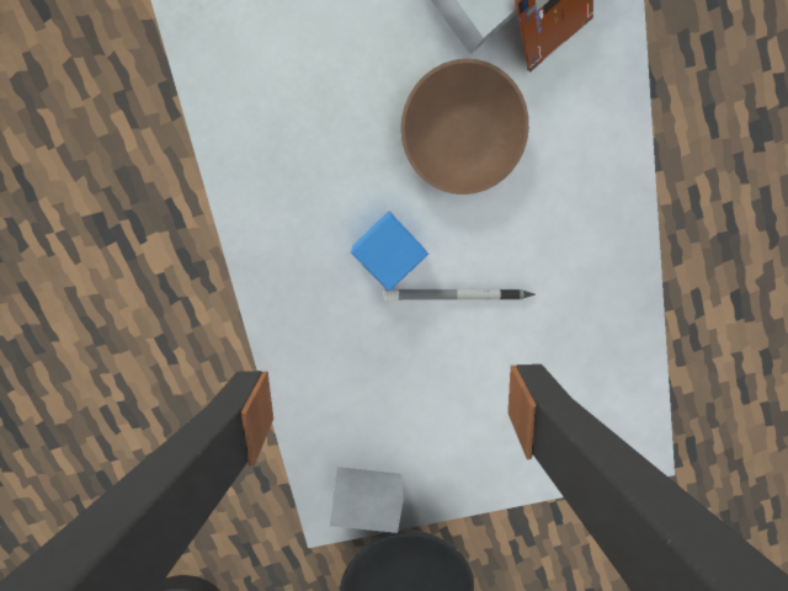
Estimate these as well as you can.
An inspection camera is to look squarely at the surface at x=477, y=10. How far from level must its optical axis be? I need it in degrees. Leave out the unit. 90
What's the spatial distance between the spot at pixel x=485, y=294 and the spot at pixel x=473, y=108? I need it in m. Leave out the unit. 0.159
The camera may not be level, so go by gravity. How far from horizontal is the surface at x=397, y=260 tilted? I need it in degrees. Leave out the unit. 0
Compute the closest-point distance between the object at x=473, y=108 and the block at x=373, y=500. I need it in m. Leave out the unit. 0.278
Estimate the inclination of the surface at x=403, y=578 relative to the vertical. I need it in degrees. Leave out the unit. 90
